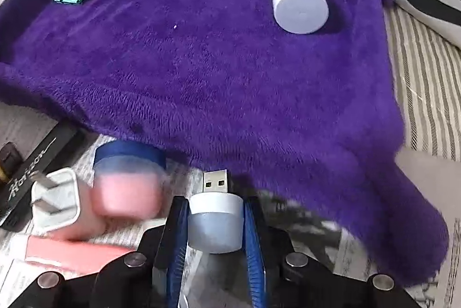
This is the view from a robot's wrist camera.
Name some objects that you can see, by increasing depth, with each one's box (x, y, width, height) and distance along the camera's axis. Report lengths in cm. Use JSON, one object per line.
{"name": "white power adapter", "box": [188, 170, 56, 84], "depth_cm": 10.7}
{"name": "white power adapter", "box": [30, 167, 76, 74], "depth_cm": 10.8}
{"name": "pink tube", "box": [10, 234, 124, 41], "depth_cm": 11.1}
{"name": "pink jar with blue lid", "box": [91, 140, 77, 81], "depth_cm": 12.2}

